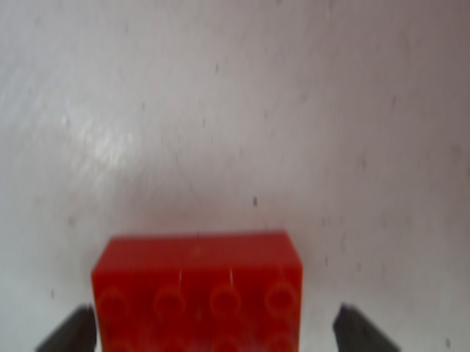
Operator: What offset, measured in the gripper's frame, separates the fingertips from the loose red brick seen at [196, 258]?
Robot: left 0.7 centimetres, up 2.1 centimetres and forward 0.6 centimetres
